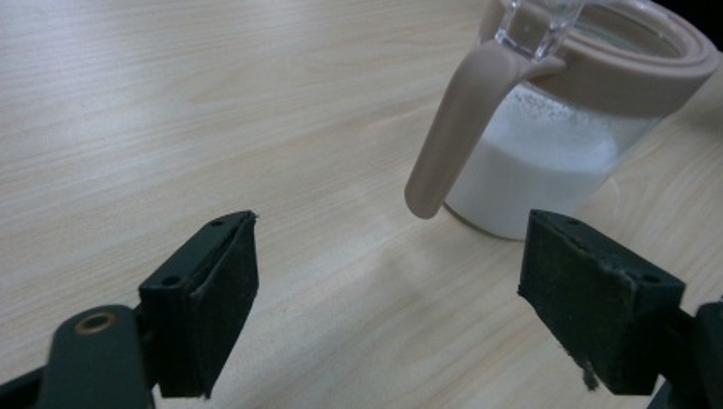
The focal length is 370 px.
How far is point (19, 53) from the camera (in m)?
0.21
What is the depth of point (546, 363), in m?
0.14
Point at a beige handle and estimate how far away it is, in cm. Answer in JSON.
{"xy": [493, 69], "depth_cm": 11.0}
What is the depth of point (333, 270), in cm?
15.7
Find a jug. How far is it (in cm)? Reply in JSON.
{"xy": [556, 97], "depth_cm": 12.5}
